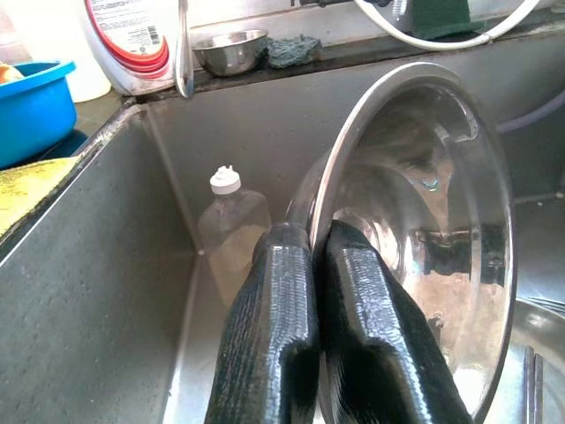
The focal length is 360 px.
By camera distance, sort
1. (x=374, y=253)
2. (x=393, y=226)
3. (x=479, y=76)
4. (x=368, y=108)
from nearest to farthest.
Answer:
(x=374, y=253)
(x=368, y=108)
(x=393, y=226)
(x=479, y=76)

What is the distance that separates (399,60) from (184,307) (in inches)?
13.64

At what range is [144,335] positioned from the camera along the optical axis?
290mm

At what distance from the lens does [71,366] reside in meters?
0.206

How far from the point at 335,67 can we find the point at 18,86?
27.2 centimetres

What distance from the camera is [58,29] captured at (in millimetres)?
343

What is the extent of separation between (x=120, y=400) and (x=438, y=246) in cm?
23.4

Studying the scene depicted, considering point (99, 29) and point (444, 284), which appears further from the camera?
point (99, 29)

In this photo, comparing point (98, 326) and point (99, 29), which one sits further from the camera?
point (99, 29)

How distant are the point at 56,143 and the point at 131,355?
0.580 feet

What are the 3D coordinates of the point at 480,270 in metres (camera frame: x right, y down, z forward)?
(0.102, 0.031, 0.184)

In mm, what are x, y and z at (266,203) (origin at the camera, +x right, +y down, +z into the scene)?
(-21, -8, 370)

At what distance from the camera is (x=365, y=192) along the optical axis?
0.169m

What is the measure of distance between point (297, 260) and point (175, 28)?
1.168 feet

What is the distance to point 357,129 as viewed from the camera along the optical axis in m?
0.097

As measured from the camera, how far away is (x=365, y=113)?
100 mm

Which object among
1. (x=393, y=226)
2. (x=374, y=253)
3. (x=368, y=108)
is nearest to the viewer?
(x=374, y=253)

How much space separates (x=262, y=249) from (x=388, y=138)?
0.107 m

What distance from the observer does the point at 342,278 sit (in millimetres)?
69

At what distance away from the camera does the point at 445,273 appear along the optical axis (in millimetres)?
187

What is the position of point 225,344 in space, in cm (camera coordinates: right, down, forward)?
(-1.1, 2.3, 6.1)

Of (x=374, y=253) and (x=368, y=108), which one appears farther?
(x=368, y=108)

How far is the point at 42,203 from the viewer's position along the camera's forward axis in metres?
0.209
